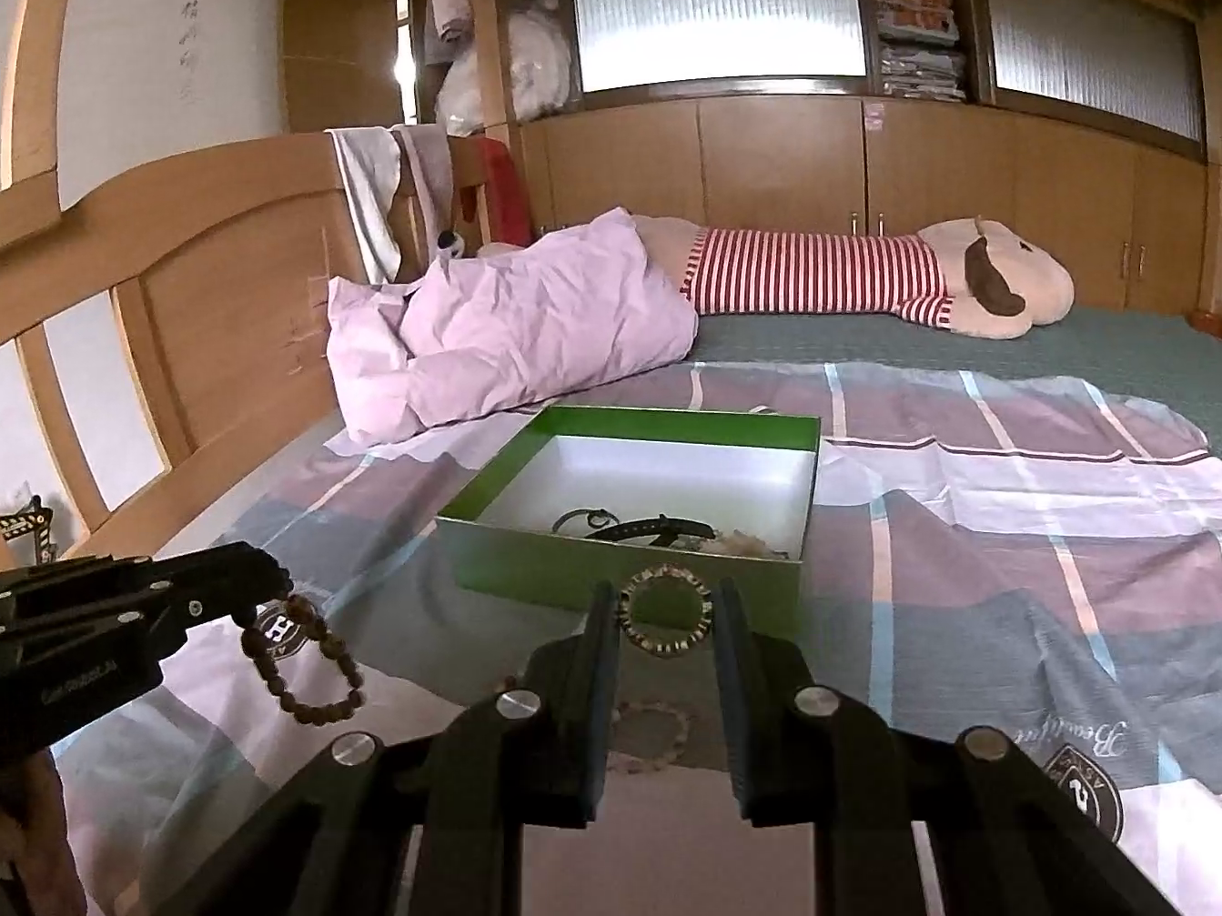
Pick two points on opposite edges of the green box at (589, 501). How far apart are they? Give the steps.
Physical span: about 29.5 cm
Edges: (465, 487), (806, 528)
Span in pixels = sqrt((806 - 465)^2 + (528 - 487)^2) = 343 px
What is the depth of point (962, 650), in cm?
32.8
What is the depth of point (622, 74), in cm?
117.8
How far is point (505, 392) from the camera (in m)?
0.722
